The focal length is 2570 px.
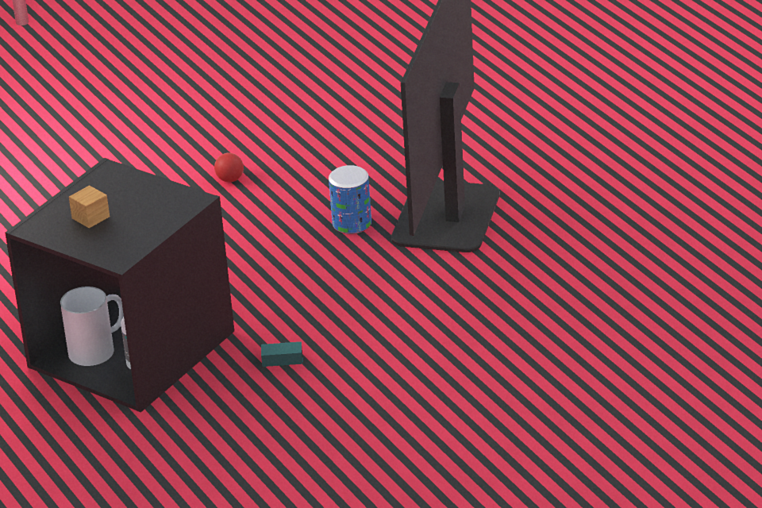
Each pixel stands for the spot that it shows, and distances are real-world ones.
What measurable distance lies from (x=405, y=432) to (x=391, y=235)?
0.575m

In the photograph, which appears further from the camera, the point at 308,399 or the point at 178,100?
the point at 178,100

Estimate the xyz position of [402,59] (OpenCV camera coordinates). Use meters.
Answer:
(0.045, -0.401, 5.318)

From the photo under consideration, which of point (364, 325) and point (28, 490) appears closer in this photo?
point (28, 490)

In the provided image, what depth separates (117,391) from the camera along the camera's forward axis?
4426 millimetres

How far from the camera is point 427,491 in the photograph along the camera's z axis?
4.175 metres

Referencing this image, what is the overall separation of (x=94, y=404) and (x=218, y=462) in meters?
0.281

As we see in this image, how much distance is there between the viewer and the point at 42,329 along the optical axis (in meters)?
4.502

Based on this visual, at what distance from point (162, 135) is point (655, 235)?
1.037 metres

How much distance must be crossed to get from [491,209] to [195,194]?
0.666 meters

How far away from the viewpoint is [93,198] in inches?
170.81

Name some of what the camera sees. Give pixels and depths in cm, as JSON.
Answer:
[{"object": "block", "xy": [89, 206], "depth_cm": 432.6}, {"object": "ball", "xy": [228, 167], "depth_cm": 493.3}]

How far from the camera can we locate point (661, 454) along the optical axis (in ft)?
13.844

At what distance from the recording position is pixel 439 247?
4734 mm

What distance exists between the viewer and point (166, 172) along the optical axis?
5.011 metres

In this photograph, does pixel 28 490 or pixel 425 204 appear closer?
pixel 28 490

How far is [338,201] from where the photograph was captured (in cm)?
476.1

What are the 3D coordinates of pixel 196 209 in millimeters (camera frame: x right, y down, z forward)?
(-314, -75, 4374)
